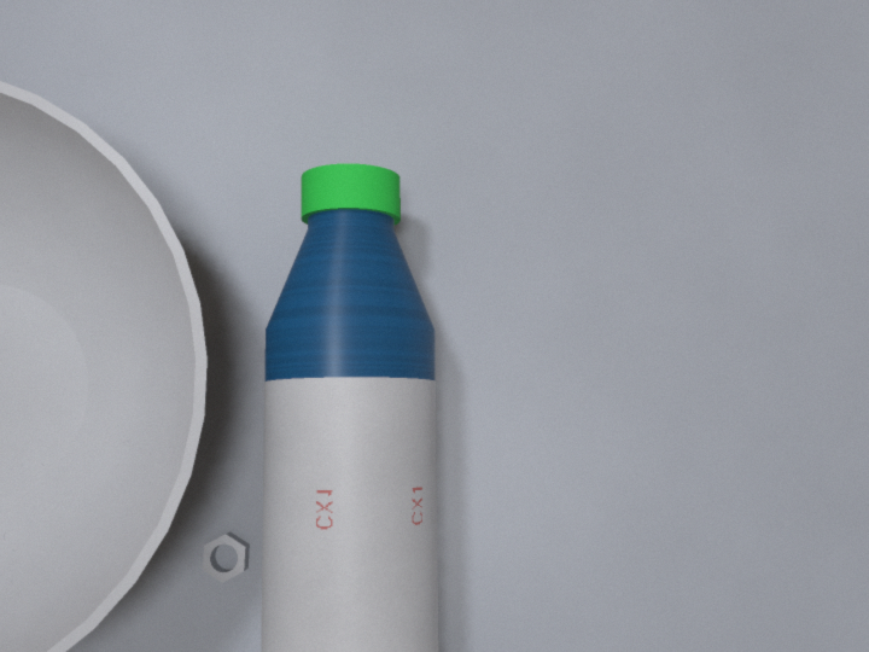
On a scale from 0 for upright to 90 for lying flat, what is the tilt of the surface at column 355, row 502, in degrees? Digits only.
81

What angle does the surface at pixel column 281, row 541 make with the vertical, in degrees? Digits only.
48

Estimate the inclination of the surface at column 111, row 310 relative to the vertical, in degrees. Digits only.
55

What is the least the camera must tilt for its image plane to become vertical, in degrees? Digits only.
83

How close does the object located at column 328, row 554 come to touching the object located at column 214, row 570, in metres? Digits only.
0.014

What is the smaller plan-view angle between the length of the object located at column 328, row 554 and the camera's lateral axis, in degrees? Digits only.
89

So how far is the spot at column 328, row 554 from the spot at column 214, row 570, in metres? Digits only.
0.060

